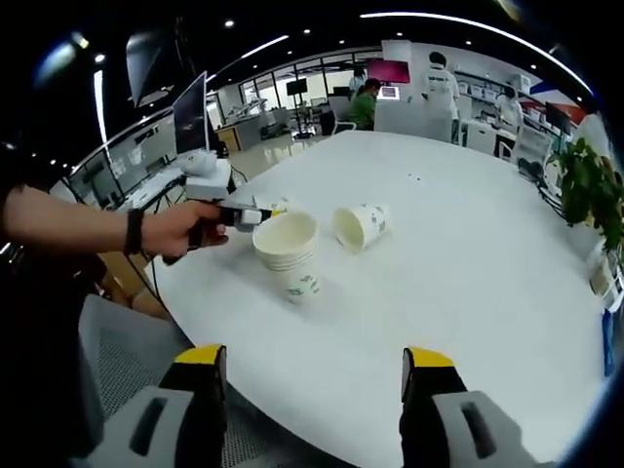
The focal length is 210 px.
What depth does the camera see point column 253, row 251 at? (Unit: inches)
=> 14.7 inches
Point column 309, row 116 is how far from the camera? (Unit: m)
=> 3.648 meters
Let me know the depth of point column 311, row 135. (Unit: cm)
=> 363.1 centimeters
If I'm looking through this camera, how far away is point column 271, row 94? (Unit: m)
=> 3.857 meters
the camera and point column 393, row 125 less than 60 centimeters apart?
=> no
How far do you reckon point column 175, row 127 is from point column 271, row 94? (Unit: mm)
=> 4704 millimeters
